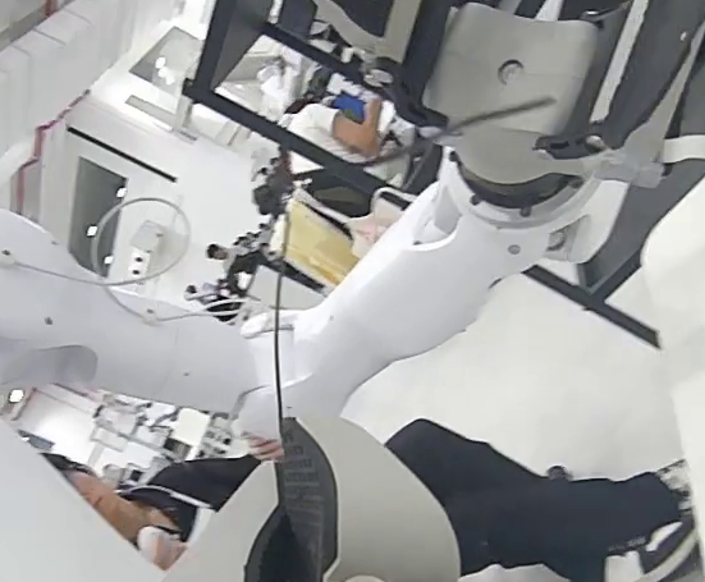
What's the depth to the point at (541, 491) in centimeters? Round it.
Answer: Approx. 101 cm
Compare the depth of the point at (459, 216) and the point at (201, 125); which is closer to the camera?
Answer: The point at (459, 216)
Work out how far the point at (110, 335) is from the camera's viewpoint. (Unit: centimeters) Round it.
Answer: Approx. 44 cm
